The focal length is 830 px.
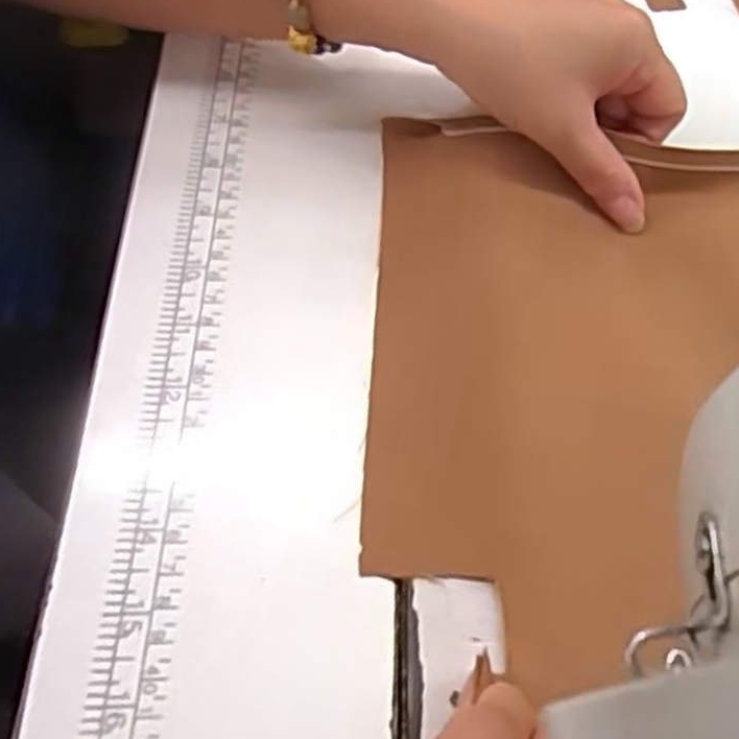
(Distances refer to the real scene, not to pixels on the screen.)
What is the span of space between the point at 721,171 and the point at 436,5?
0.149 metres

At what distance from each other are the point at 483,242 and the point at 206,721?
0.615 ft

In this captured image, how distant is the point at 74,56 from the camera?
0.903 meters

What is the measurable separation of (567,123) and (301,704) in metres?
0.224

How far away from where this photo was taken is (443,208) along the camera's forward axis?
13.26 inches

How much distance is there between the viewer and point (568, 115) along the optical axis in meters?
0.313

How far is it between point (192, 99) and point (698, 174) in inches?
9.18

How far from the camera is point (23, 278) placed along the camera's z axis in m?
0.948

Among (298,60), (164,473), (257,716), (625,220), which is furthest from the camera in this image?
(298,60)

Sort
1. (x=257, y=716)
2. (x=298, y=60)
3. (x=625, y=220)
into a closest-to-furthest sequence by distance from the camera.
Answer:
1. (x=257, y=716)
2. (x=625, y=220)
3. (x=298, y=60)

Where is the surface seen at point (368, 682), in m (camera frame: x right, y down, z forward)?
(0.002, 0.095, 0.287)

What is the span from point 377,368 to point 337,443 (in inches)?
1.24

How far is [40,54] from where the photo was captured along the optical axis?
0.901 m

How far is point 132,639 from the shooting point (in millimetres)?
292

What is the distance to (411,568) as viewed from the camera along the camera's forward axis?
29.8cm

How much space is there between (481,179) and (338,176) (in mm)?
66

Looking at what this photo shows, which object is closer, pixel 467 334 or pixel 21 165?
pixel 467 334

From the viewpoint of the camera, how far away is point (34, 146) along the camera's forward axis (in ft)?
3.094

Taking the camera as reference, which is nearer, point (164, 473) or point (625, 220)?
point (164, 473)

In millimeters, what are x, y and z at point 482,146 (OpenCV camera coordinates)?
(48, -95, 340)

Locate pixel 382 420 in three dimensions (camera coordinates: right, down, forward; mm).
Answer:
(6, 17, 318)

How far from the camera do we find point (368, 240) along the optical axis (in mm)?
349
